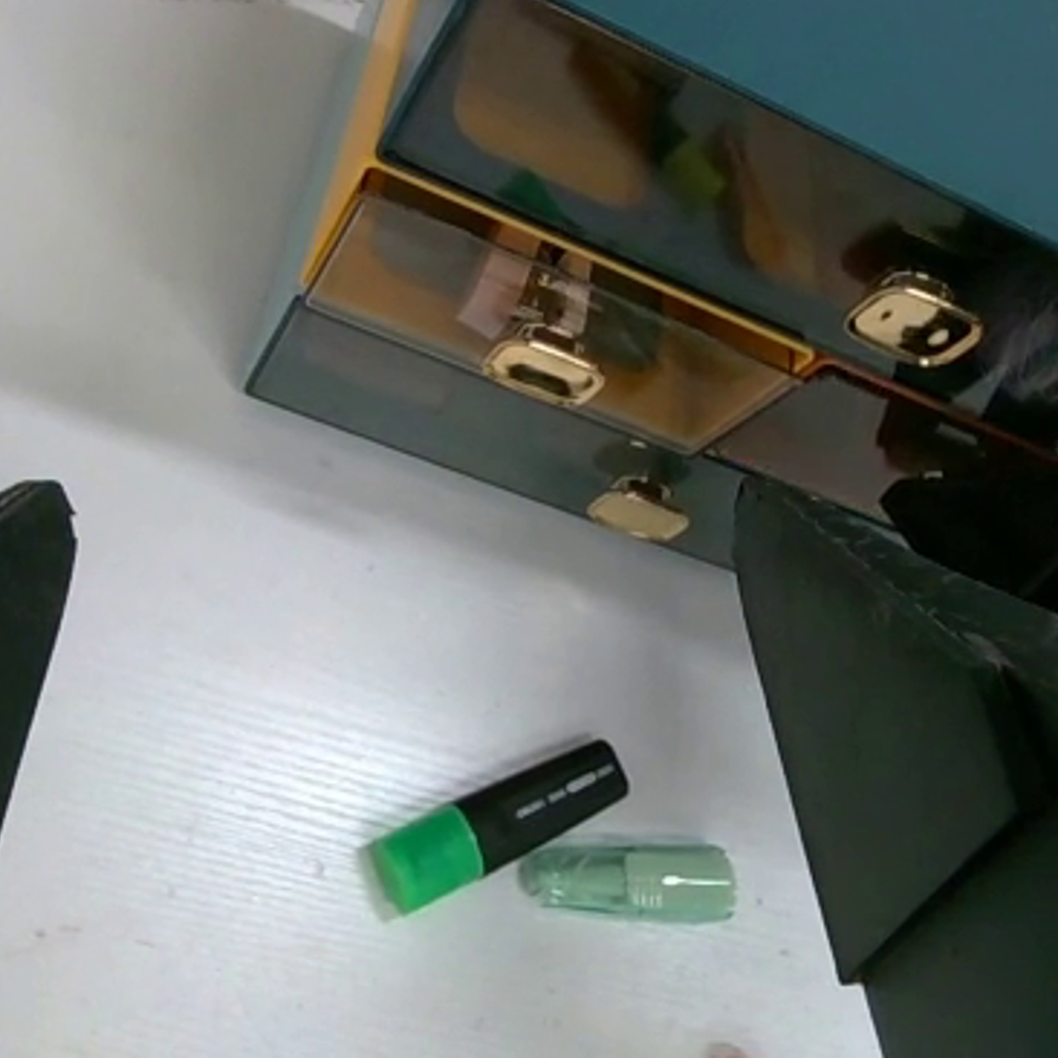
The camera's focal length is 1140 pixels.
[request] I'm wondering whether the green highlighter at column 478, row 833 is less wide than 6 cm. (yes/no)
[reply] Yes
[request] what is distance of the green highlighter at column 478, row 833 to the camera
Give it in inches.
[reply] Estimated at 15.5 in.
